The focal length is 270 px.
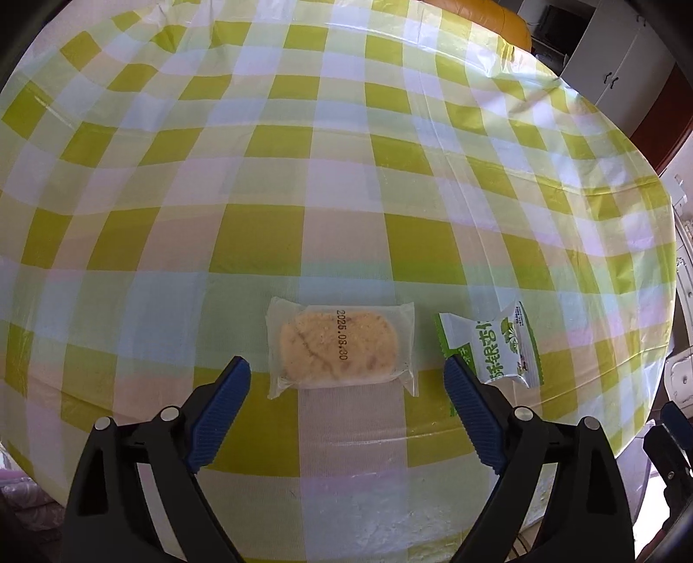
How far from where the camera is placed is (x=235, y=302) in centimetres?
14.1

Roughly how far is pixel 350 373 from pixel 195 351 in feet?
0.28

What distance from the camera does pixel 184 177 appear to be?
0.571ft

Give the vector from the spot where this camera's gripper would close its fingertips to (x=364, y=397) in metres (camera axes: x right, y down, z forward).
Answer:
(0.009, 0.023, 0.002)

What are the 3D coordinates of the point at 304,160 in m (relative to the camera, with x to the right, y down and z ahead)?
(-0.036, -0.106, 0.201)

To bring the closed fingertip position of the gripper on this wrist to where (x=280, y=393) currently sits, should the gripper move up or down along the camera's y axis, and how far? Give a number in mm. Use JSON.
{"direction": "down", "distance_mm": 19}

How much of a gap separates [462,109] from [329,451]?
407 mm

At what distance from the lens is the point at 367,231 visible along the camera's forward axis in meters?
0.18

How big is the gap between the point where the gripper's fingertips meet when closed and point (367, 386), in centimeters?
2.1

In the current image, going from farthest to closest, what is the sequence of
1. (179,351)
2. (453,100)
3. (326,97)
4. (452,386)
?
(453,100) > (326,97) > (179,351) > (452,386)

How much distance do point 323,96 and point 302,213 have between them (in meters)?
0.18

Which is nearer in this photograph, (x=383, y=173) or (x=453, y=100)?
(x=383, y=173)

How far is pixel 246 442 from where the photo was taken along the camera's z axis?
0.364ft

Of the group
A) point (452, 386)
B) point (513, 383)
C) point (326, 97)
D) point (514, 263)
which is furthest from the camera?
point (326, 97)

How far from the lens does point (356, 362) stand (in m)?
0.12

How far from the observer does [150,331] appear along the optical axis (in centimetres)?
12.3

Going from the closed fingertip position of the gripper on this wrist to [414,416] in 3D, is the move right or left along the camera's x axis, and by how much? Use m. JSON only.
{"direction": "right", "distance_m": 0.037}

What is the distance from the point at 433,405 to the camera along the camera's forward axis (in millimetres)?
136

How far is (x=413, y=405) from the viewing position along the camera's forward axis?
0.13 m

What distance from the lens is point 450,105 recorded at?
0.28 m

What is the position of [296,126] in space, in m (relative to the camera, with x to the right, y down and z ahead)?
(-0.049, -0.157, 0.221)

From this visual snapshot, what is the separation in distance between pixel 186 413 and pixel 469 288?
0.18 meters

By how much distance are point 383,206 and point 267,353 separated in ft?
0.43

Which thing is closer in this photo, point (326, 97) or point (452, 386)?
point (452, 386)

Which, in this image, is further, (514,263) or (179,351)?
(514,263)

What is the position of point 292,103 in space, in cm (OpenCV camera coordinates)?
(-6.0, -20.1, 23.6)

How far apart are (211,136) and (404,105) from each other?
0.22 meters
